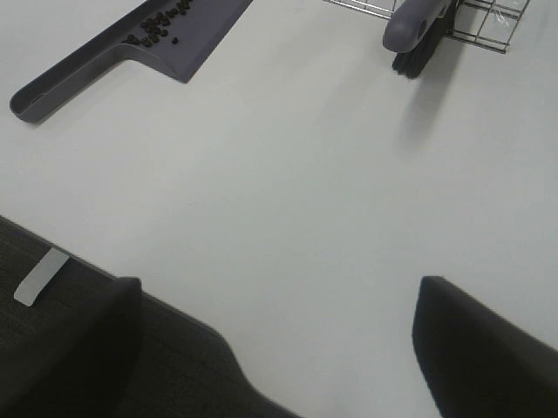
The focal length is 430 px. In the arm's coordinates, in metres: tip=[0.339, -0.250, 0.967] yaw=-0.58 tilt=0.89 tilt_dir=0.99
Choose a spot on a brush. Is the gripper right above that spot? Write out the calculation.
Brush: at (416, 30)
Spot straight below the gripper: (272, 393)
Gap right in the picture: about 0.114 m
Gap up in the picture: about 0.256 m
Picture right, in the arm's axes = (cos(yaw), sin(yaw)) = (cos(-0.58), sin(-0.58)) = (0.836, -0.548)
Picture up, in the arm's axes = (-sin(yaw), cos(yaw)) = (0.548, 0.836)
Move = gap right * picture right + gap up * picture up = 0.114 * (0.836, -0.548) + 0.256 * (0.548, 0.836) = (0.236, 0.152) m
Goal = tip + move = (0.339, -0.250) + (0.236, 0.152) = (0.575, -0.098) m
Distance to move = sqrt(0.236^2 + 0.152^2) = 0.281 m
Lined up (within 0.02 m)? 0.281 >= 0.02, so no
